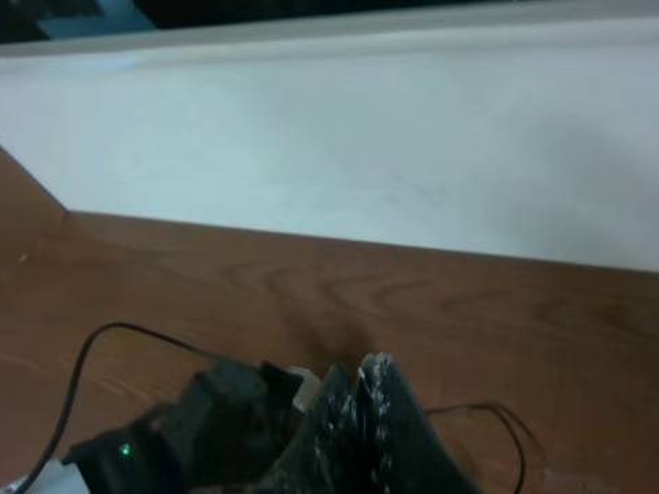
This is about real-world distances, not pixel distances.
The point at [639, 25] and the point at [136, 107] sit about 26.5 inches from each other.
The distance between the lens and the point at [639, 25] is 15.5 inches.
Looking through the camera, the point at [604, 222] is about 23.0 inches away.
